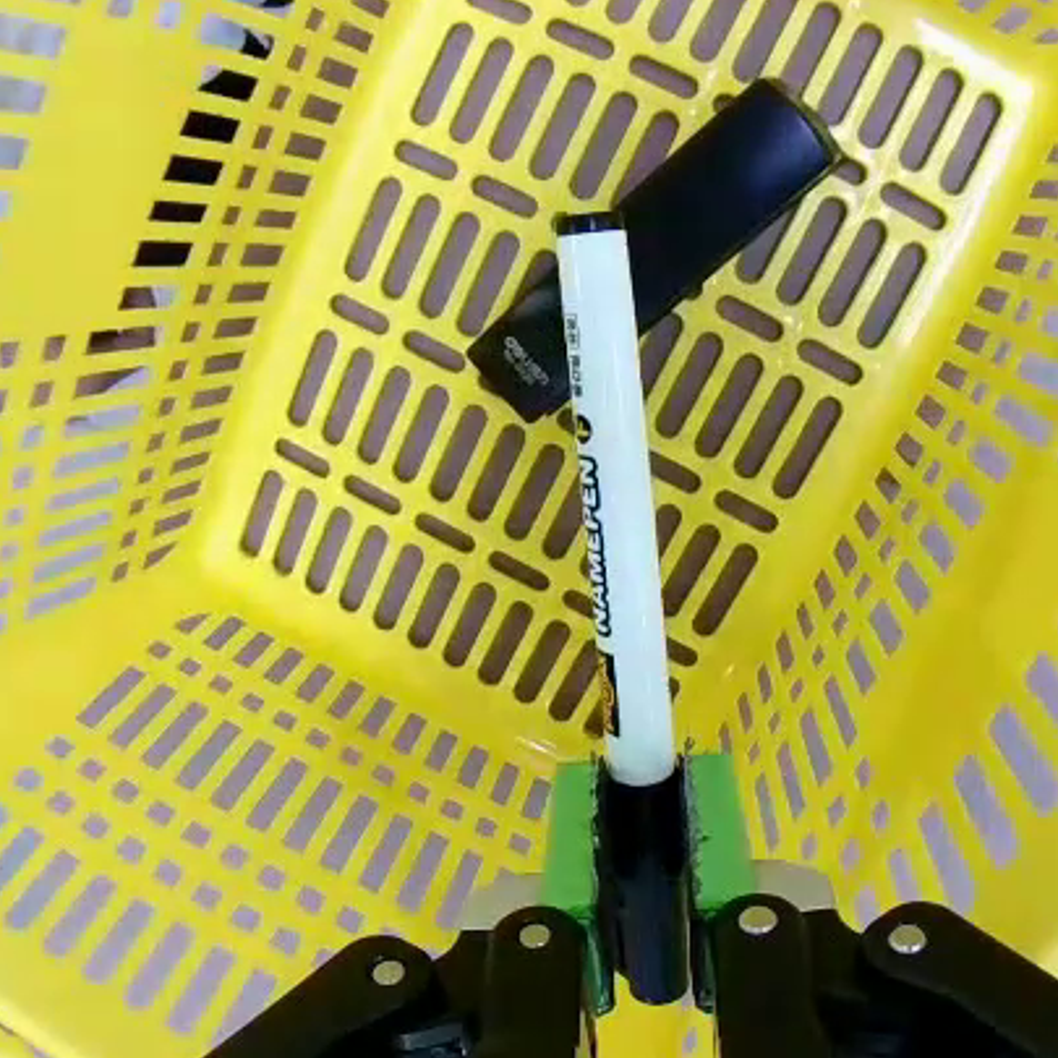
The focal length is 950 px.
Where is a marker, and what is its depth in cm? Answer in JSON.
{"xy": [596, 296], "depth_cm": 12.3}
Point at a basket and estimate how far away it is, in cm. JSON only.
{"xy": [168, 636], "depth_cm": 29.4}
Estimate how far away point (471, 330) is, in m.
0.29
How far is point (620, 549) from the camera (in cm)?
13.3
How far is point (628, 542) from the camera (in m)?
0.13
